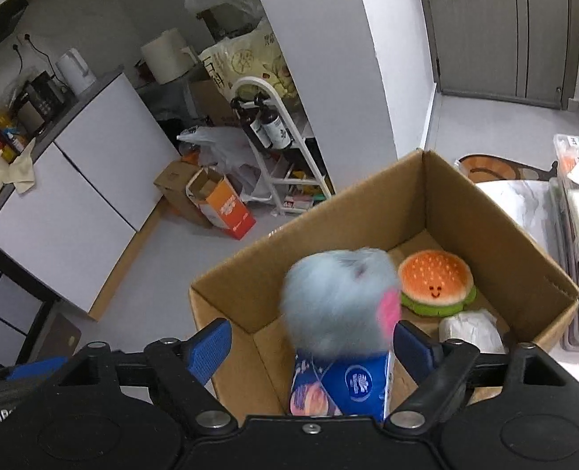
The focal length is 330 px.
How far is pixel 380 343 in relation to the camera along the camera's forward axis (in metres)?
0.192

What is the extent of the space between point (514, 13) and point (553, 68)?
0.341 metres

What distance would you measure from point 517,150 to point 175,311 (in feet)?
5.288

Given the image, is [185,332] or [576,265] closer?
[576,265]

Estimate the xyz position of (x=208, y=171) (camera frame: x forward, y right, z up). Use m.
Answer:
(1.248, -0.316, 0.246)

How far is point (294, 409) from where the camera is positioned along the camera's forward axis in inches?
8.37

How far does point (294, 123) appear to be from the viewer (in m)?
0.947

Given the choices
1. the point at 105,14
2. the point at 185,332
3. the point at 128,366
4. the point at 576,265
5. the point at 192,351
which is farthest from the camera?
the point at 105,14

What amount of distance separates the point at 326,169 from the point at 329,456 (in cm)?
108.6

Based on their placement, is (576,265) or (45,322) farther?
(45,322)

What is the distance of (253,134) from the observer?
973 millimetres

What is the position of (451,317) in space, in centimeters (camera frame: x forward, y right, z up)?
(20.7, 11.3, -5.7)

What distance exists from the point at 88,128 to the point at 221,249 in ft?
2.694

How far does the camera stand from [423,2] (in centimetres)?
117.7

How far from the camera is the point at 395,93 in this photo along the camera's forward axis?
84.4cm

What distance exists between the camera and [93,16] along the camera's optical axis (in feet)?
4.578

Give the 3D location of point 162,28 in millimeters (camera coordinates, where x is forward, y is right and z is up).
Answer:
(1625, -793, 1256)

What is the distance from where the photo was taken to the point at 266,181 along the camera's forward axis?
48.12 inches

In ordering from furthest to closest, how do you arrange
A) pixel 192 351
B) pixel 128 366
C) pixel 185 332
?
pixel 185 332, pixel 192 351, pixel 128 366

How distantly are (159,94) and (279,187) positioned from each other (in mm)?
909

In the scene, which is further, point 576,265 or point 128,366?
point 576,265

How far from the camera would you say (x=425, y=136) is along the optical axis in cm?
127.7

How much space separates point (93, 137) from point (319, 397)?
1.479 meters
